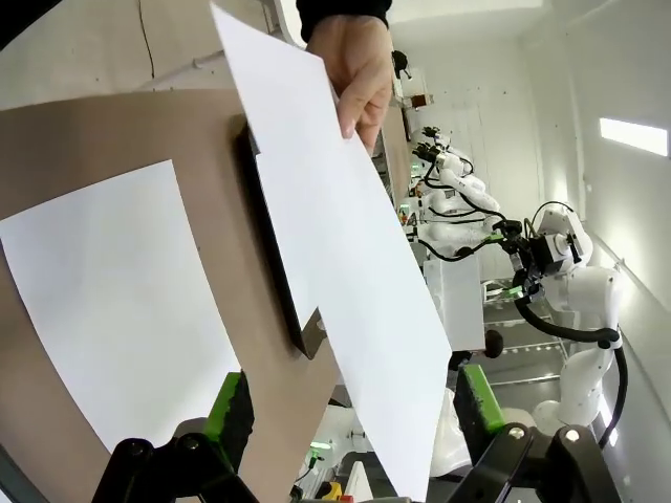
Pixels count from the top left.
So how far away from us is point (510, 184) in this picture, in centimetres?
484.4 centimetres
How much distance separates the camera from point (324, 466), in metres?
0.906 metres
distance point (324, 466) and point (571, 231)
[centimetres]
82.5 centimetres
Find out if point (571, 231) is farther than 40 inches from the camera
No
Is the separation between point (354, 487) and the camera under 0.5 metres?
No
